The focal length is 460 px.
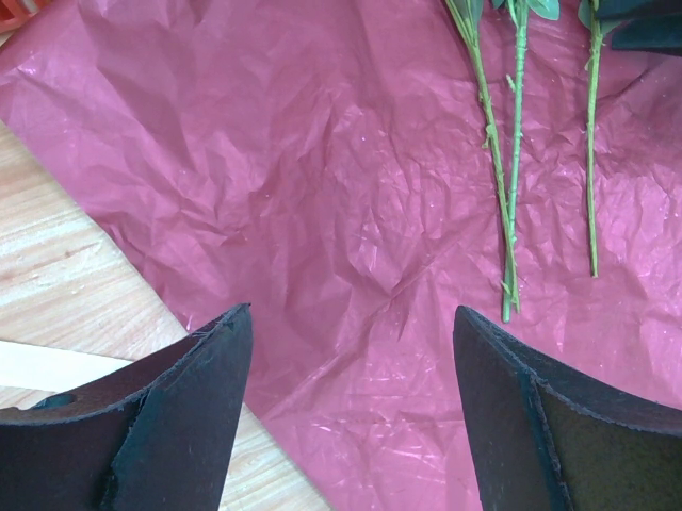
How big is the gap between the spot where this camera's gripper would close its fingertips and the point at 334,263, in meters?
0.174

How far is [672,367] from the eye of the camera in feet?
1.152

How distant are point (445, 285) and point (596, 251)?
0.416ft

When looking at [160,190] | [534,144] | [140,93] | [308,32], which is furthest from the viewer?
[534,144]

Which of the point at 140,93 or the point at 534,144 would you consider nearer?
the point at 140,93

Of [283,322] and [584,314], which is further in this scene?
[584,314]

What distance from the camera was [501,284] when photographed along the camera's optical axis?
1.118 ft

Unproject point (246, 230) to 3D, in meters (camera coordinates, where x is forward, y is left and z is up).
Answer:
(0.317, 0.064, 0.017)

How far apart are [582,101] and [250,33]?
0.265 meters

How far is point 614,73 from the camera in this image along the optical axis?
37.6 centimetres

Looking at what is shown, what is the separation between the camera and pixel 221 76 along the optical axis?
31.5 centimetres

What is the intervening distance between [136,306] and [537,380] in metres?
0.275

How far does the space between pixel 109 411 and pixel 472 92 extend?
35.3 cm

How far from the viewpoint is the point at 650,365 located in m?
0.350

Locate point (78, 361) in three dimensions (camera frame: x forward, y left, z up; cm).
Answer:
(29.2, 16.5, -6.7)

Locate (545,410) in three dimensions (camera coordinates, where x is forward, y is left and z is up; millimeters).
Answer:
(78, -35, -27)

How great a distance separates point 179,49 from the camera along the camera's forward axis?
30.1 cm

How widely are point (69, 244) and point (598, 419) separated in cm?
31.8

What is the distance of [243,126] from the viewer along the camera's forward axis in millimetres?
319

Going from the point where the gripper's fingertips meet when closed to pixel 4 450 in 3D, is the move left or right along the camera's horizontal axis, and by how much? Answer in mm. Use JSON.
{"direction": "left", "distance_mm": 36}

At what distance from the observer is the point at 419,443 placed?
0.316 metres

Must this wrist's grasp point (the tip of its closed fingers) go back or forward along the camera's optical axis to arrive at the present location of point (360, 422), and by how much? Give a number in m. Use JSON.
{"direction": "forward", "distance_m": 0.161}

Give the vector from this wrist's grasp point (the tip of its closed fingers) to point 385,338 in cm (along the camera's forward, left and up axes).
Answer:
(17.2, -2.8, -3.9)

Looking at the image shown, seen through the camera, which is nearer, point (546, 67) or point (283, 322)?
point (283, 322)

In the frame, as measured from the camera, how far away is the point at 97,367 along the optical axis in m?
0.293

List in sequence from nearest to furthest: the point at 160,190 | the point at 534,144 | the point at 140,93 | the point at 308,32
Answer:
1. the point at 140,93
2. the point at 160,190
3. the point at 308,32
4. the point at 534,144

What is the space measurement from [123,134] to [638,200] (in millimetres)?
384
